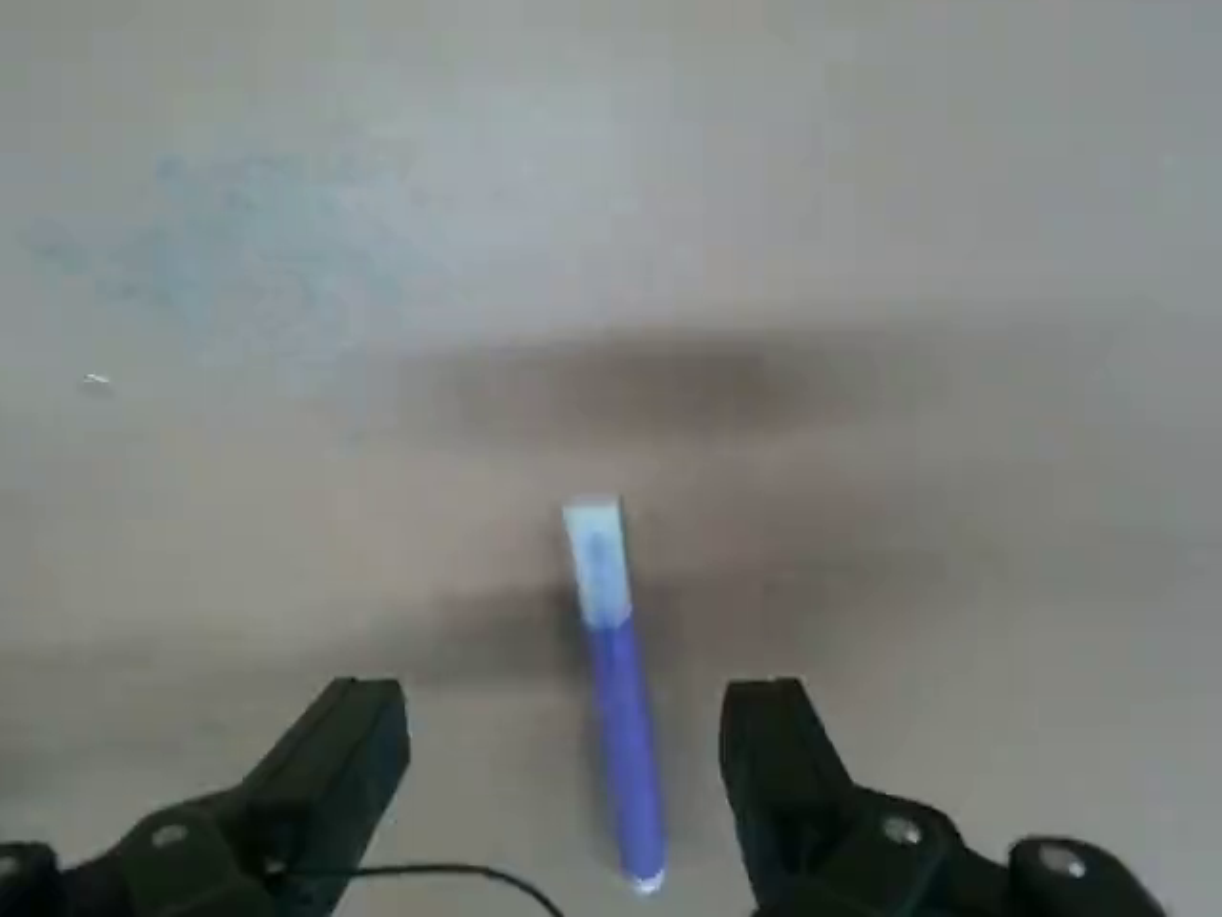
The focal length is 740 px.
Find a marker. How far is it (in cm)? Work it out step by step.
Position in the image: (629, 726)
Edge pixels: (596, 700), (645, 691)
Apparent span = √((645 − 596)² + (700 − 691)²) = 50 px
True span ≈ 1.6 cm
Depth = focal length × true span ÷ apparent span = 740 × 1.6 ÷ 50 = 23.7 cm
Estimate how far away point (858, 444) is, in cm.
22.1
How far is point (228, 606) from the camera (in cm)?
23.4
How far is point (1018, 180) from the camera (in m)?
0.204
